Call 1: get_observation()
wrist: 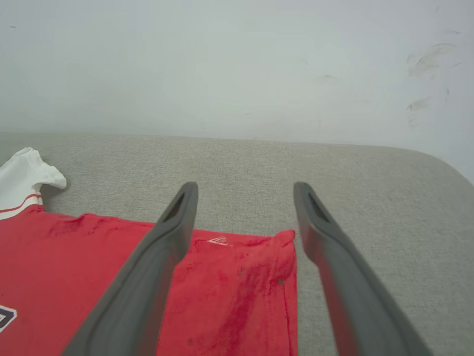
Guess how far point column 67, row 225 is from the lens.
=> 10.1in.
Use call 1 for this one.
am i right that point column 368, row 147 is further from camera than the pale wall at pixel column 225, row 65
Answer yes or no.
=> No.
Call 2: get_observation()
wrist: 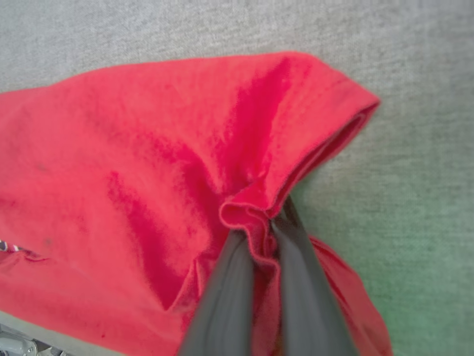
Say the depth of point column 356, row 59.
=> 3.1in.
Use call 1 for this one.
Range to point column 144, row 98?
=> 21.8in.
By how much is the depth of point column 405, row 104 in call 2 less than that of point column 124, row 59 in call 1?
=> 16.9in.
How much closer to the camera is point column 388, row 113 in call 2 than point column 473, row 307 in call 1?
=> 4.7in.
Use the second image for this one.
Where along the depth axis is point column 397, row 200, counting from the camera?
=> 3.1in.
